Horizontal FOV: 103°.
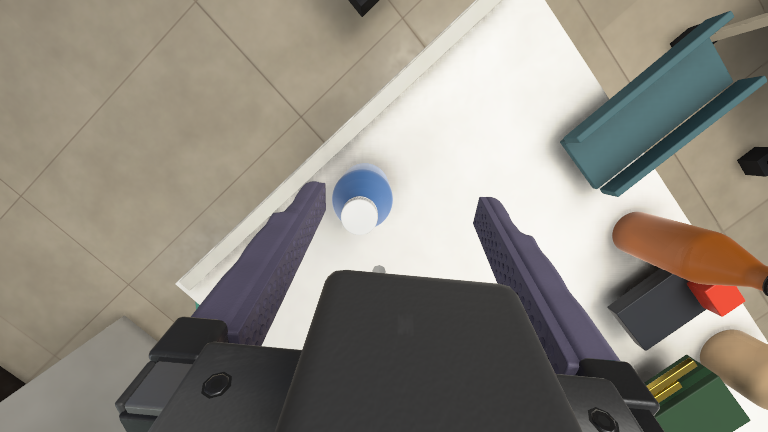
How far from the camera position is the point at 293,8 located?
1067 mm

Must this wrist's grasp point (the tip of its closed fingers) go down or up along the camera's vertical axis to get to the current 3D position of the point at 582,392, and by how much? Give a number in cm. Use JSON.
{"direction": "down", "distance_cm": 4.0}

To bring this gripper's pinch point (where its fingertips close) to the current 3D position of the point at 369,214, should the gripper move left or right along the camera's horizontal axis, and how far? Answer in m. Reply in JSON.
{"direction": "left", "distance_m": 0.022}

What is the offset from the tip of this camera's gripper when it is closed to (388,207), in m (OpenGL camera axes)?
(-0.004, 0.003, -0.184)

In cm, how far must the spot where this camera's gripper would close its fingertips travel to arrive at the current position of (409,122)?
30.8

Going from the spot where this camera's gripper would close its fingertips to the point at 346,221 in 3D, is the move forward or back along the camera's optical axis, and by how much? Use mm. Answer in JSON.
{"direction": "forward", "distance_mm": 115}

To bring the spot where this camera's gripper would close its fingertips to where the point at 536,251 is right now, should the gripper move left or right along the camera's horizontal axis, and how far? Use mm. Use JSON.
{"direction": "right", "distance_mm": 49}

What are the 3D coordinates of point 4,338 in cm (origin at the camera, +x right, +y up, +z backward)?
(-161.8, -52.2, -132.5)

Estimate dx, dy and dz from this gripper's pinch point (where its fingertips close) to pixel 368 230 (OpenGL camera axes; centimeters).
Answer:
(-2.3, -2.0, -11.8)

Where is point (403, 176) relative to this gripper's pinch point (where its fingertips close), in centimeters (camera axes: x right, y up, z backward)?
(2.0, 5.2, -29.7)

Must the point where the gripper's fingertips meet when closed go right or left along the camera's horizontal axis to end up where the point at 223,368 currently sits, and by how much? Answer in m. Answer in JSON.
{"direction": "left", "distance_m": 0.038}

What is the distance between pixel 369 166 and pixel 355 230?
14.4 centimetres

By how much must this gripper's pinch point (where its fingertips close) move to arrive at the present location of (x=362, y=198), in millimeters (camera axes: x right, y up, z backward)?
(-29, 9, -115)

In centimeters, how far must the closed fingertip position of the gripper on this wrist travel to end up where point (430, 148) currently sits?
30.9

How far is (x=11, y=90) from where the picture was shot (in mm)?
1099

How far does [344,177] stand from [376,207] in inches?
2.95

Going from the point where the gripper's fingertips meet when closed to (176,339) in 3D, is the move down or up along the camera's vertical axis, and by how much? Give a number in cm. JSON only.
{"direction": "down", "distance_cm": 3.5}

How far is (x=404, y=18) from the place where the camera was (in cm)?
108.5

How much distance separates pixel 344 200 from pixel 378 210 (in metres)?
0.037

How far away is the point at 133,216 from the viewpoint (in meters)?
1.219
